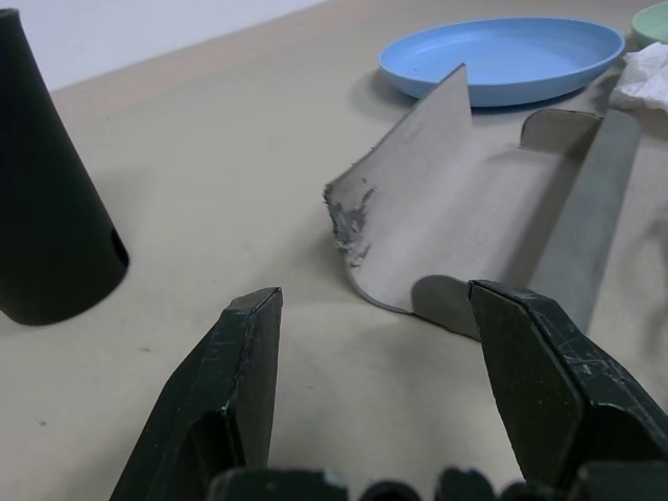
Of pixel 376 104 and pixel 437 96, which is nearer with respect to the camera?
pixel 437 96

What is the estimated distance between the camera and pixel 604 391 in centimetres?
6.1

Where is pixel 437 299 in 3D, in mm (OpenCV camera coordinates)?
(32, 14, 129)

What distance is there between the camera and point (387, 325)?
0.15 m

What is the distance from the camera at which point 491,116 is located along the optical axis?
0.27 meters

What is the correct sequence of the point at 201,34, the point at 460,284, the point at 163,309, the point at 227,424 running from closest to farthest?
the point at 227,424
the point at 460,284
the point at 163,309
the point at 201,34

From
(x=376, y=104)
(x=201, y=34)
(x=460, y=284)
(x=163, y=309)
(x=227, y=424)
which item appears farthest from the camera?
(x=201, y=34)

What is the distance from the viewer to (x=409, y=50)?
14.41 inches

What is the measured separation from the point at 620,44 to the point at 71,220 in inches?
13.55

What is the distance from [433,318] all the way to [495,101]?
0.627 feet

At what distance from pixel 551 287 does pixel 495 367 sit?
0.04m

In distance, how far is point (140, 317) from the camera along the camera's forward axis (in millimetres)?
169

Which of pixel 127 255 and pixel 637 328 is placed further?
pixel 127 255

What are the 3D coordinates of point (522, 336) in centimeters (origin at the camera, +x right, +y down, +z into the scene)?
(3.5, 1.6, 7.7)

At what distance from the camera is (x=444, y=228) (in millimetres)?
185

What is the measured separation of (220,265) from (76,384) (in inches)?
2.88

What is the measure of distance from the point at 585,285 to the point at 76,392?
169 millimetres

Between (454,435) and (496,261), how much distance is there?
0.251 feet

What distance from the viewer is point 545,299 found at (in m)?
0.08

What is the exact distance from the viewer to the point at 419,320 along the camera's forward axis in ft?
0.47

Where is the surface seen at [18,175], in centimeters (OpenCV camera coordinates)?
(-10.7, -2.6, 13.8)

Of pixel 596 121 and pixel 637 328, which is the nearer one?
pixel 637 328

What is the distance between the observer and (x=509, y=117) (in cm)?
26.3
